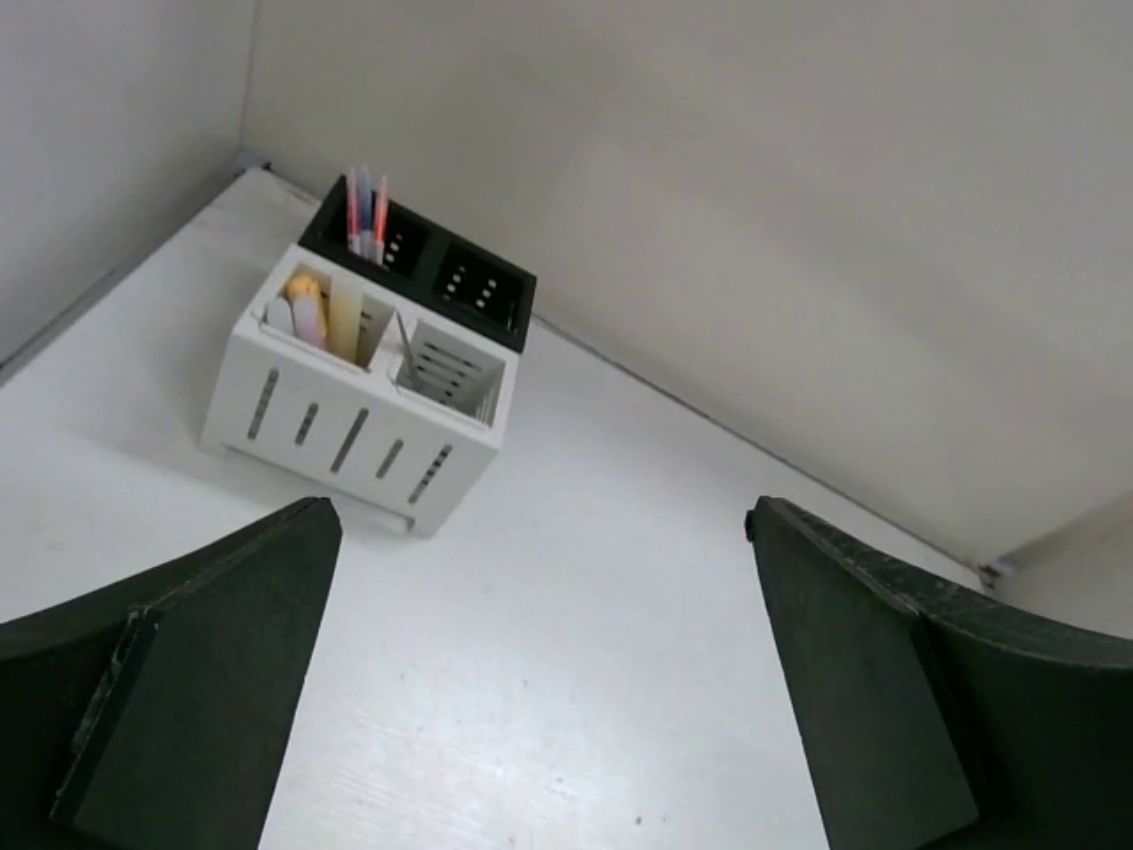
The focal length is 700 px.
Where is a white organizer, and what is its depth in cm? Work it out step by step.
Location: (331, 420)
Opposite edges: (231, 338), (498, 448)
Apparent size = √((498 - 231)² + (448 - 338)²) = 289 px
Real size ≈ 18.3 cm
Distance = focal length · real size / apparent size = 700 · 18.3 / 289 = 44.3 cm
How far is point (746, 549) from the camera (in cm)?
76.3
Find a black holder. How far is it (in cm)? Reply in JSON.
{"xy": [434, 266], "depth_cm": 56.2}
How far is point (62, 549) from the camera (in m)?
0.424
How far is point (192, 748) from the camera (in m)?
0.093
